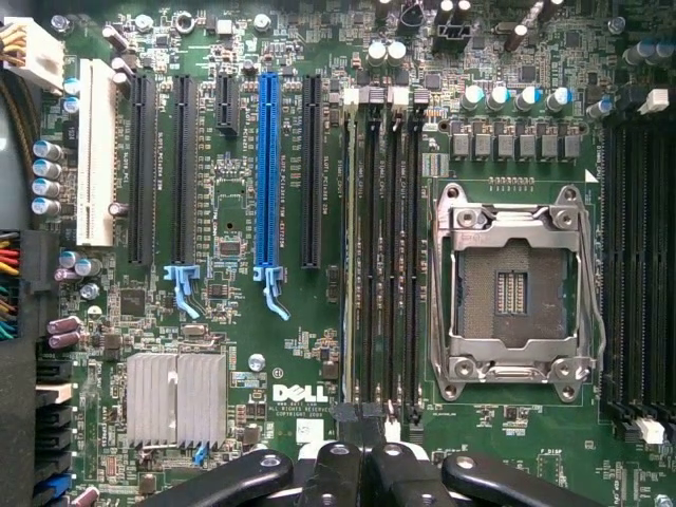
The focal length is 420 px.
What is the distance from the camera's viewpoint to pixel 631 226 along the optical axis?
0.642ft

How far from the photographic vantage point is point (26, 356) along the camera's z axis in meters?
0.176

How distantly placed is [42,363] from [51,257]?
0.052m

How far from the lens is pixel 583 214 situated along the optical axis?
19.6 centimetres

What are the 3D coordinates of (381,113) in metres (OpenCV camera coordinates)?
(0.021, -0.067, 0.193)

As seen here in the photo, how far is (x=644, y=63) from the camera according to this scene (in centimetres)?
19.8

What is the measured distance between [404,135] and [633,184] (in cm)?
11.2

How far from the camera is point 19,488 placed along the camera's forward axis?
172mm

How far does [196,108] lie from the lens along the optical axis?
0.662ft

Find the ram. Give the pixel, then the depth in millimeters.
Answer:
(351, 244), 199 millimeters

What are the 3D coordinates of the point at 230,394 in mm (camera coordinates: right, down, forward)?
(-52, 66, 201)

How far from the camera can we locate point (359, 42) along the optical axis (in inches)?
7.93

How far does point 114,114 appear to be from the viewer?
0.200 meters

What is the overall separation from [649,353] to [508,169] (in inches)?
4.31

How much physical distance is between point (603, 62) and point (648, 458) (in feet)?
0.630
